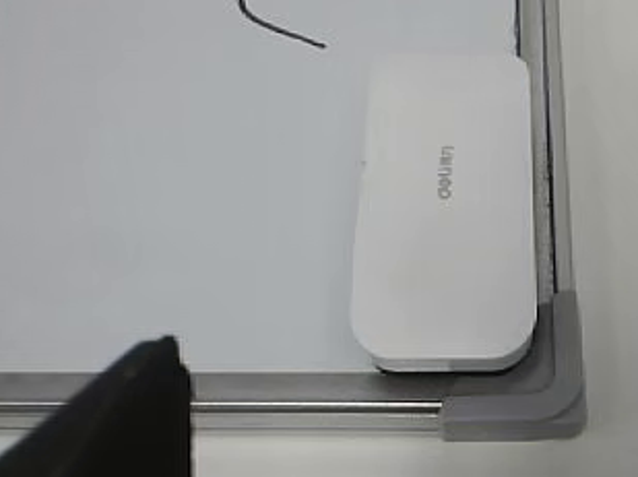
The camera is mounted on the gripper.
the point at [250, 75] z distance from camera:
43.0 cm
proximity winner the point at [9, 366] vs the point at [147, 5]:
the point at [9, 366]
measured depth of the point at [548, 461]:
32.7 cm
